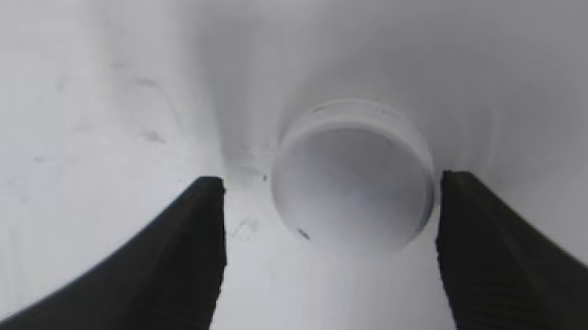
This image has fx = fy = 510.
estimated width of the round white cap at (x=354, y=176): 0.036 m.
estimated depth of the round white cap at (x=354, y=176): 0.107 m.
